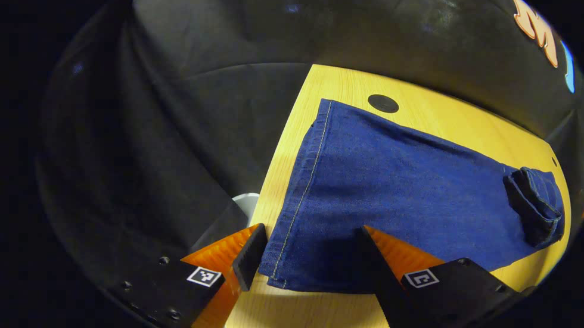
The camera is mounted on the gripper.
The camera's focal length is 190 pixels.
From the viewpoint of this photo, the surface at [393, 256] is 8.6 centimetres away.
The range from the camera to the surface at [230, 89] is 39.3 centimetres.
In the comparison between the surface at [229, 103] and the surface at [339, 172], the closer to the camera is the surface at [339, 172].
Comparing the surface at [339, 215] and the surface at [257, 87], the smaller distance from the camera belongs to the surface at [339, 215].
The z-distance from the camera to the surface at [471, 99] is 28.3 centimetres.
